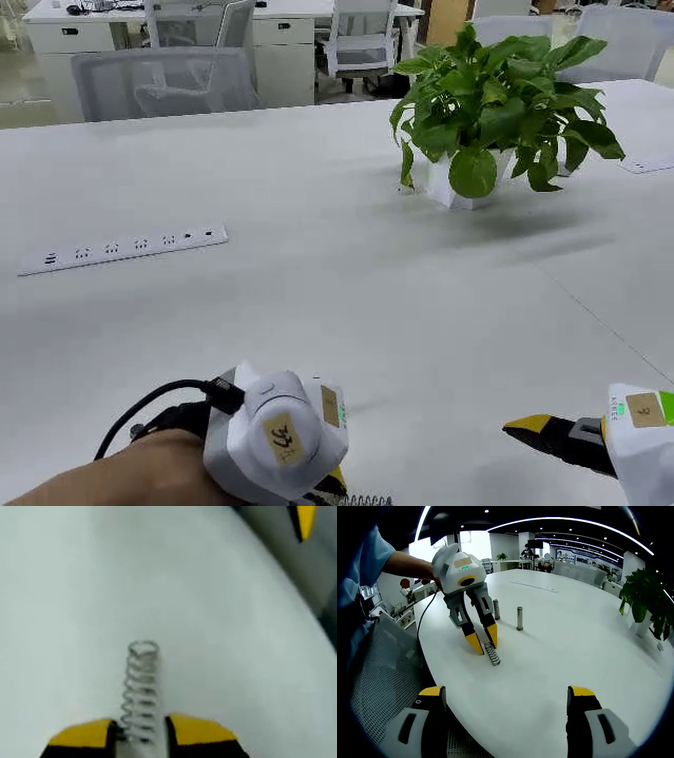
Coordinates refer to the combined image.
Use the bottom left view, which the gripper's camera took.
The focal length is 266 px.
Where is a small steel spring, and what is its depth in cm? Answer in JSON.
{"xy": [140, 687], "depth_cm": 12.9}
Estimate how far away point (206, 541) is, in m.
0.191
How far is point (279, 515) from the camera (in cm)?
18.5
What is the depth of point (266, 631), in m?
0.145
